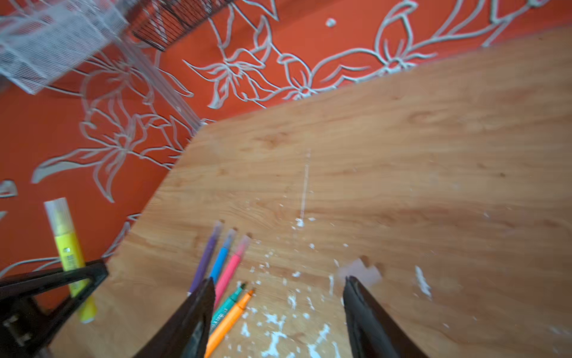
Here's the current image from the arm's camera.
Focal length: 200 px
- left or right from the jaws to the purple pen @ (201, 270): Left
- gripper approach offset of the pink pen @ (227, 275): 17 cm
- fingertips to the blue pen @ (223, 252): 31 cm
- end effector tip to the green pen @ (231, 301) distance: 26 cm
- axial distance tip to the purple pen @ (201, 270): 19 cm
- sideways move to the pink pen @ (227, 275): Left 8 cm
